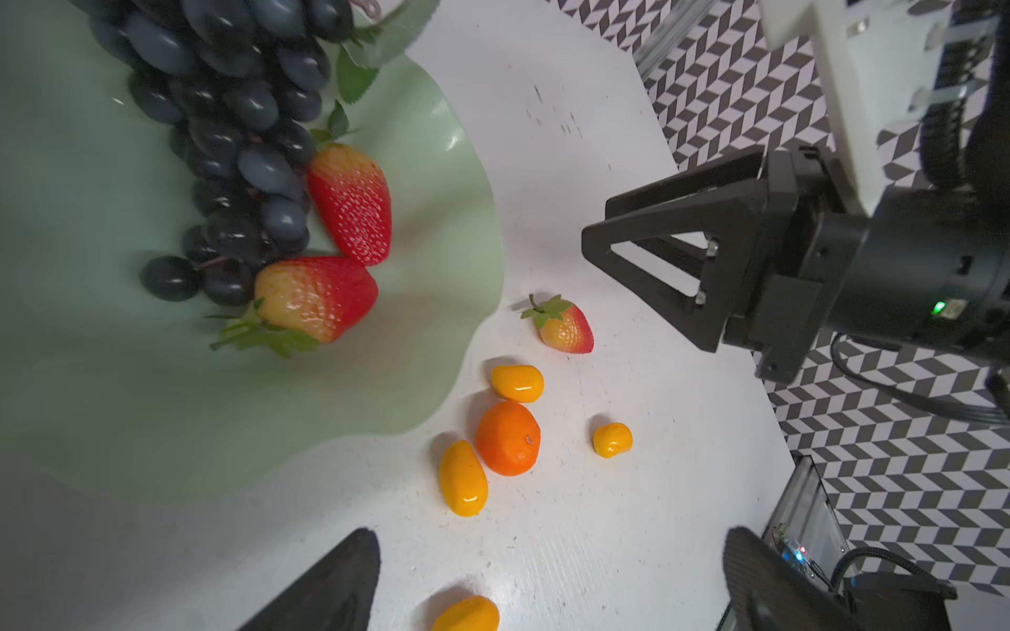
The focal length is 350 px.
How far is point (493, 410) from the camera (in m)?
0.213
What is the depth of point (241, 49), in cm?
12.3
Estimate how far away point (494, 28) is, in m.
0.367
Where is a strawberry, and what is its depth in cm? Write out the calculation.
Location: (349, 189)
Edges: (321, 218), (388, 188)
Span in the image = √((388 − 321)² + (218 − 188)²) = 73 px
Actual span ≈ 3.6 cm
Depth = focal length × actual span ÷ span in the image = 350 × 3.6 ÷ 73 = 17.3 cm
